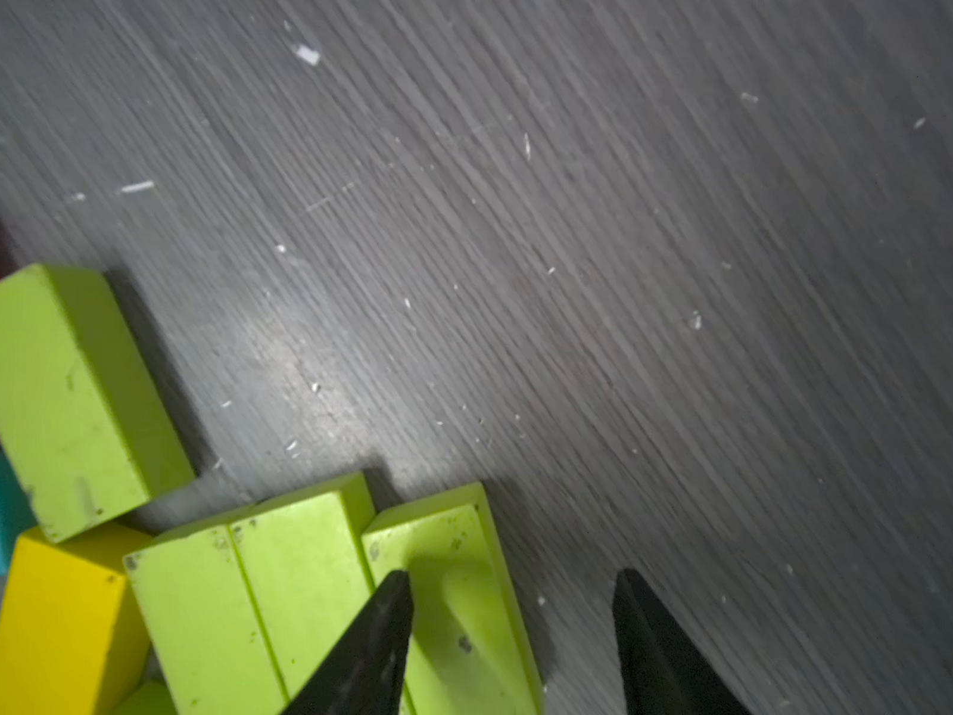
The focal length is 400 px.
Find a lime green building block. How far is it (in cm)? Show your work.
Location: (189, 582)
Edge pixels: (150, 635), (256, 612)
Span in the image = sqrt((256 - 150)^2 + (635 - 612)^2) = 108 px
Physical span ≈ 2.7 cm
Depth = focal length * physical span / span in the image = 400 * 2.7 / 108 = 10.0 cm
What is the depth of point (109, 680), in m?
0.104
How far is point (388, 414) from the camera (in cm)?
10.6
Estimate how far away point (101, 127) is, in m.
0.105
